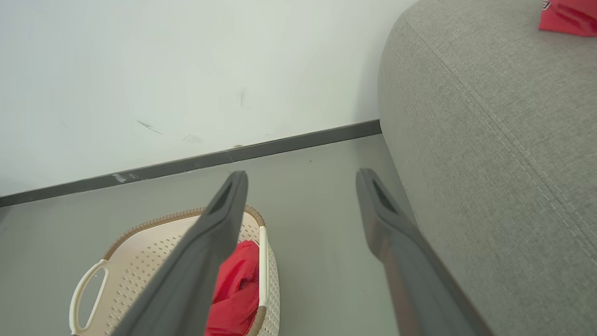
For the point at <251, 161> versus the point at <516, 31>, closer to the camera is the point at <516, 31>.
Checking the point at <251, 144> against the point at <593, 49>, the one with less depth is the point at <593, 49>.
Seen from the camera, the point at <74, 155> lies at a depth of 0.723 m.
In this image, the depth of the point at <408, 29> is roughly 0.356 m.
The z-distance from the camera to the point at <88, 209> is 0.772 m.
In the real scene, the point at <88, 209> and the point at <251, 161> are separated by 0.508 m, point to point.
